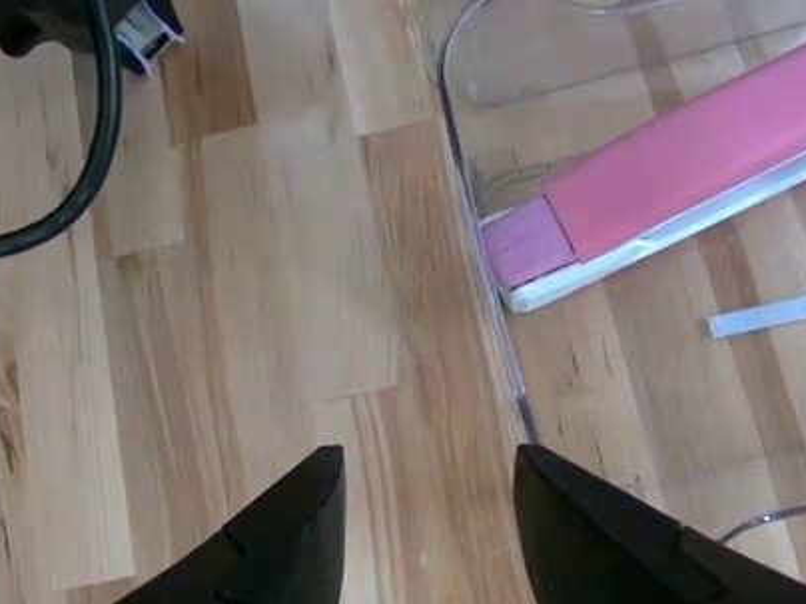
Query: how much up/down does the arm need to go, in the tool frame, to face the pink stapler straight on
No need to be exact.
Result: 5 cm up
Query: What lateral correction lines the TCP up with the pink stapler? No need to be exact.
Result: 11 cm right
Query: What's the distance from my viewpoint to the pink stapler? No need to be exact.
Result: 21 cm
